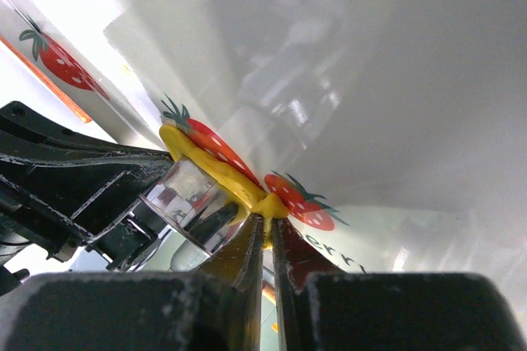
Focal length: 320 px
> Tell me the along-axis distance from the gripper's tips to the cutter at pixel (x=185, y=195). In cm, please.
1.0 cm
> How much left-right adjustment before the fingers are lined up with the cutter at pixel (x=185, y=195)?
1) left 4.1 cm
2) right 4.1 cm
1
